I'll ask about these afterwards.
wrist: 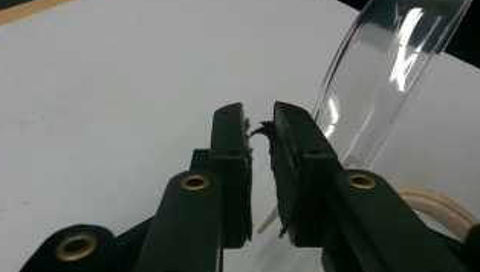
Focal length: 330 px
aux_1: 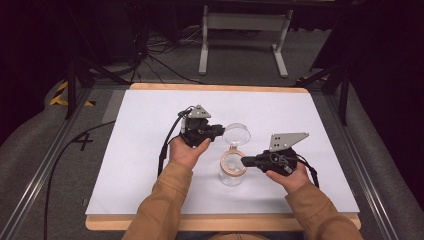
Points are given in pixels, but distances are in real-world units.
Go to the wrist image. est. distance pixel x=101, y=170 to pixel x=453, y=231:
21.8 cm
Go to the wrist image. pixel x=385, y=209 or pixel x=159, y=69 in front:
pixel x=385, y=209
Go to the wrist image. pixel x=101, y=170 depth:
23.8 cm
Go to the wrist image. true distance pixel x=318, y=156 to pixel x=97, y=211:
18.5 cm
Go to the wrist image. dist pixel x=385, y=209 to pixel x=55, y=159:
23.6 cm
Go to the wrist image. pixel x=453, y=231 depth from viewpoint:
16.0 cm
